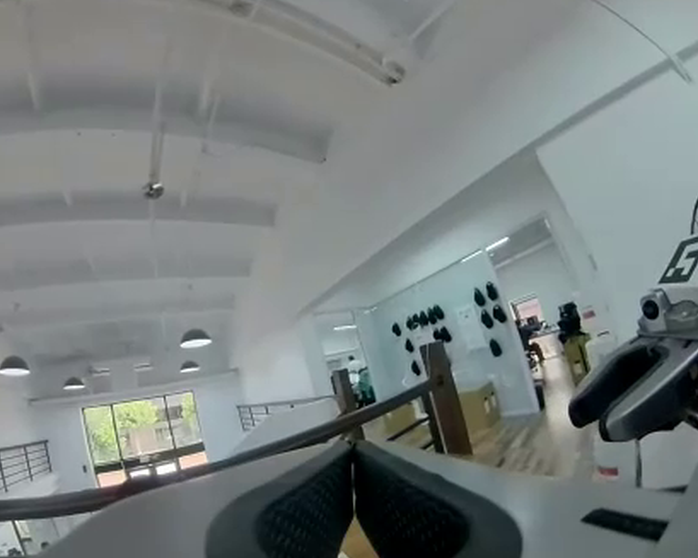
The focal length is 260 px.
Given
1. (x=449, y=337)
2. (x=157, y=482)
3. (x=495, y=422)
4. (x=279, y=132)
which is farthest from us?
(x=449, y=337)

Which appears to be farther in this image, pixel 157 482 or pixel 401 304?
pixel 401 304

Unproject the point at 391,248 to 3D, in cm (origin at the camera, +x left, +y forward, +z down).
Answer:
(-36.9, 223.2, -27.1)

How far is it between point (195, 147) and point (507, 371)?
4573 millimetres

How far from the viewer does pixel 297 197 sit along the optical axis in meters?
3.319

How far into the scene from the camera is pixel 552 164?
48.11 inches

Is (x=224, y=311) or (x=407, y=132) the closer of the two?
(x=407, y=132)

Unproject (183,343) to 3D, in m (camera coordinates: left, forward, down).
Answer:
(2.597, 3.524, 0.952)

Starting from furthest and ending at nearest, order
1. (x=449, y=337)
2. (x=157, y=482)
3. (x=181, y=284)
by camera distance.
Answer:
(x=181, y=284) → (x=449, y=337) → (x=157, y=482)

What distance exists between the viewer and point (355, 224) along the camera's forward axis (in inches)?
96.05

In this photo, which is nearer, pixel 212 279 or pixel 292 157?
pixel 292 157

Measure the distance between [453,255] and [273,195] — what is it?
270.0cm

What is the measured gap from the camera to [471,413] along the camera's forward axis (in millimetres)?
2813

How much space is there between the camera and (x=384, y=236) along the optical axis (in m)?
2.141

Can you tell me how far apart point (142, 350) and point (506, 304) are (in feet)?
22.861

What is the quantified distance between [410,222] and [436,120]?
0.786 m

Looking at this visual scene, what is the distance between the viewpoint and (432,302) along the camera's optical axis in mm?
3975

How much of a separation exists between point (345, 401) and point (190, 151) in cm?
321.1

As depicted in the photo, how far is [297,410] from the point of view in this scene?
2549 millimetres

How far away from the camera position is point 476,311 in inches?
134.10

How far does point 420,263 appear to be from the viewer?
403.6 centimetres

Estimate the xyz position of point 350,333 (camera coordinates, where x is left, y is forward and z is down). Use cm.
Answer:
(-3.2, 470.8, 101.7)

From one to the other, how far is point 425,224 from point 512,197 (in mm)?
1927
